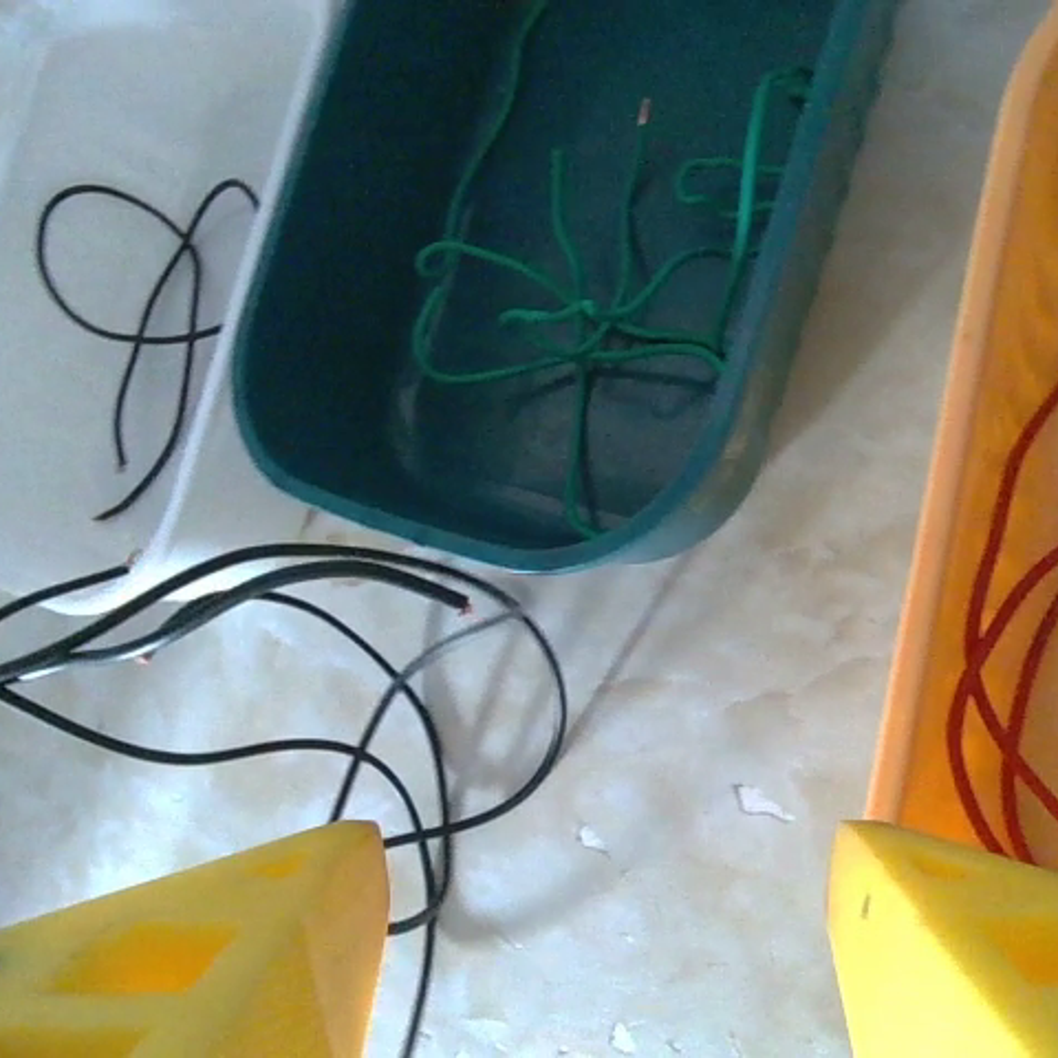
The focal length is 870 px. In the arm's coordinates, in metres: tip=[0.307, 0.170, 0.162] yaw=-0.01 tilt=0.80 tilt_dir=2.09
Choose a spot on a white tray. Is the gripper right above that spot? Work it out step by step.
White tray: pixel (29, 441)
Where the gripper would land: (869, 785)
Error right in the image: about -0.322 m
Error up in the image: about 0.130 m
Image right, in the arm's axes = (cos(yaw), sin(yaw)) = (cos(-0.01), sin(-0.01)) = (1.000, -0.010)
Image up, in the arm's axes = (-sin(yaw), cos(yaw)) = (0.010, 1.000)
Move = error right * image right + error up * image up = -0.322 * (1.000, -0.010) + 0.130 * (0.010, 1.000) = (-0.321, 0.133) m
Target = tip + move = (0.307, 0.170) + (-0.321, 0.133) = (-0.014, 0.303) m
Length of the move = sqrt((-0.321)^2 + 0.133^2) = 0.347 m
Lined up (within 0.02 m)? 0.347 >= 0.02, so no
